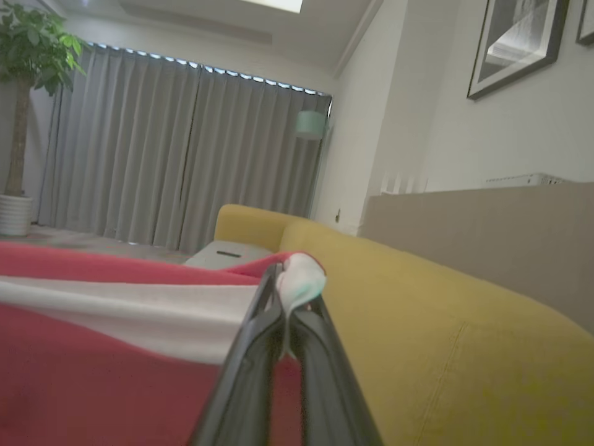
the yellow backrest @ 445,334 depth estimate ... 15 inches
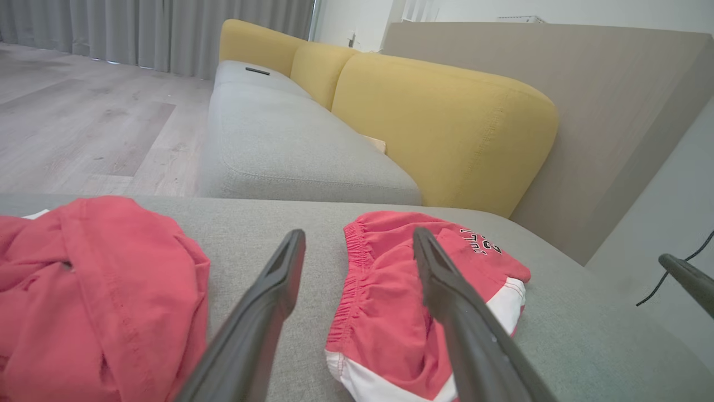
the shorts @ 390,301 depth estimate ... 8 inches
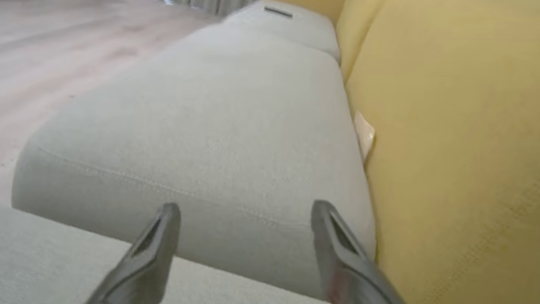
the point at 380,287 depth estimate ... 3 inches
